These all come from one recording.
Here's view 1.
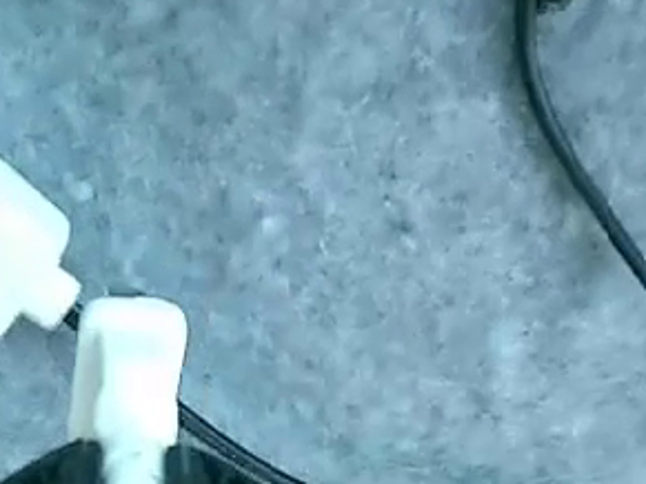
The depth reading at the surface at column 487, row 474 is twenty-three centimetres.
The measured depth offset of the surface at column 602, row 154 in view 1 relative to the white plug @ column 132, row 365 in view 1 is six centimetres.
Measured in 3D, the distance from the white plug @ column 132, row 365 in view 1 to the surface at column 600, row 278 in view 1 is eleven centimetres.
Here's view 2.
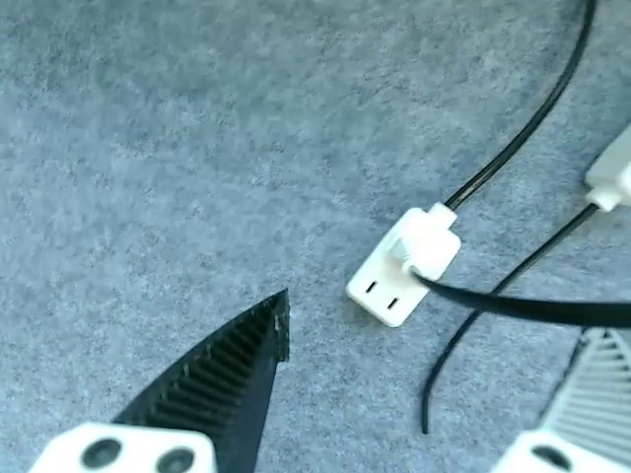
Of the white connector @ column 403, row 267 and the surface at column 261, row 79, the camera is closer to the white connector @ column 403, row 267.
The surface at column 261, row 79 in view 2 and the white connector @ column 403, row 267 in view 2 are twelve centimetres apart.
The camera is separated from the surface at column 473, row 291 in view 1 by twenty-one centimetres.
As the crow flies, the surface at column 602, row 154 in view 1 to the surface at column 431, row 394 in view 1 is six centimetres.
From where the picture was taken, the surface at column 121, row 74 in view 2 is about twenty-four centimetres away.
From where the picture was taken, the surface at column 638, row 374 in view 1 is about twenty-two centimetres away.
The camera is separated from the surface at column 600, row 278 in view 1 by twenty-one centimetres.
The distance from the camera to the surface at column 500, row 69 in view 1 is nineteen centimetres.
